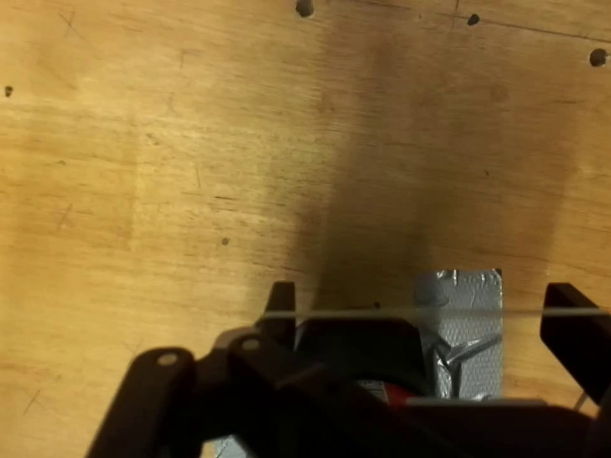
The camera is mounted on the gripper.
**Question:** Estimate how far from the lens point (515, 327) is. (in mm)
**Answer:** ~257 mm

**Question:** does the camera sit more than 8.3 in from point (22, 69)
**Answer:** Yes

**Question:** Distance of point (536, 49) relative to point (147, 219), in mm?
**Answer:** ~230 mm

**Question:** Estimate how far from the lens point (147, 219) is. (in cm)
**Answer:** ~26.9 cm

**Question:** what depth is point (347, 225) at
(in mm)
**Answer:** ~259 mm

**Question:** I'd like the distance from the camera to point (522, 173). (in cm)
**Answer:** ~24.9 cm

